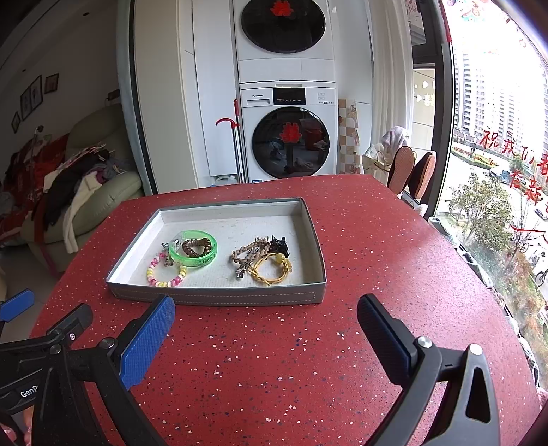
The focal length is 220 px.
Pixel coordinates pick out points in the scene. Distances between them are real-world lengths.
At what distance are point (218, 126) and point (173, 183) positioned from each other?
463mm

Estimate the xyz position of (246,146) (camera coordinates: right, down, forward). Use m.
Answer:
(-0.167, -0.479, 1.299)

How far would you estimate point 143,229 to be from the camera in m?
0.336

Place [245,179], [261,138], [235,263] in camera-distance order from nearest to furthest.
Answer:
[235,263]
[261,138]
[245,179]

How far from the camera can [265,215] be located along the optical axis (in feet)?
1.336

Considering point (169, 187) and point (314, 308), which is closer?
point (314, 308)

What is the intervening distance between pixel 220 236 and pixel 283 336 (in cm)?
20.7

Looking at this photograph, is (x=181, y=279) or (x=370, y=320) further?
(x=181, y=279)

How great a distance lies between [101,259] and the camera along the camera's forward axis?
0.320 meters

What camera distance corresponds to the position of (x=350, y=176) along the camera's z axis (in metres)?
0.574

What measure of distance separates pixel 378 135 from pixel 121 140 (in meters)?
1.683

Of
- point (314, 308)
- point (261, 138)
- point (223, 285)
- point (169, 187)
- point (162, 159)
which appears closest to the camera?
point (314, 308)

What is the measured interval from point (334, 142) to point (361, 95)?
45.7cm

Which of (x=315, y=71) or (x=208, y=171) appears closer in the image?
(x=315, y=71)

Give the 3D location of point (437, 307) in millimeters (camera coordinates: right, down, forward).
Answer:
(213, 105, 205)

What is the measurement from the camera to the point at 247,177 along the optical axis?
140.7cm

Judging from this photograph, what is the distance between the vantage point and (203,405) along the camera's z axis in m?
0.137

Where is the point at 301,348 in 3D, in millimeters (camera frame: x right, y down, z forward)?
(28, 125, 190)

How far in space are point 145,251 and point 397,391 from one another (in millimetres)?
411

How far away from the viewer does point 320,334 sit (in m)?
0.203

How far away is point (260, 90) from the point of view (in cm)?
111.6

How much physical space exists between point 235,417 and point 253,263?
20.0 centimetres

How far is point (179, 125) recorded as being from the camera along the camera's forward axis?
3.107 feet
